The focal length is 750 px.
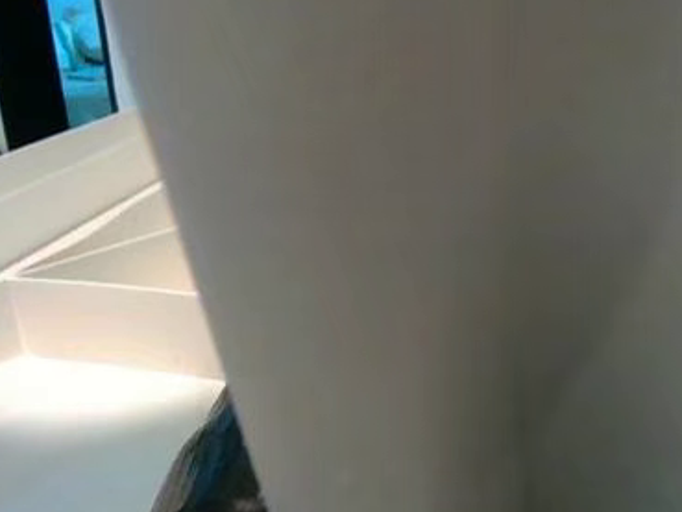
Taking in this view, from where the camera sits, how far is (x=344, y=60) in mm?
43

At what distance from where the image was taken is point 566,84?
0.042 m

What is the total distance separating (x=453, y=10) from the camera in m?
0.041

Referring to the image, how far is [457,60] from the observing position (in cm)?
4.2

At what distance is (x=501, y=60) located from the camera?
0.042m

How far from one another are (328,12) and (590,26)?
0.015m

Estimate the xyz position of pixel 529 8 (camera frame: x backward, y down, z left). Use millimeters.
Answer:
(-40, -14, -11)

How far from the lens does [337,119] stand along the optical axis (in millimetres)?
45

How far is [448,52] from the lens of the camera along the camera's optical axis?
4.2 cm

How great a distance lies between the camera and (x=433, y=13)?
41 millimetres

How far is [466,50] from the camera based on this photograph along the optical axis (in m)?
0.042

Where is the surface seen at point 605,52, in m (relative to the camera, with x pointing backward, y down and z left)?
(-0.041, -0.012, -0.015)

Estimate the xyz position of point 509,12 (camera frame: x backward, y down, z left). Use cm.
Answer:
(-4.1, -1.4, -0.9)
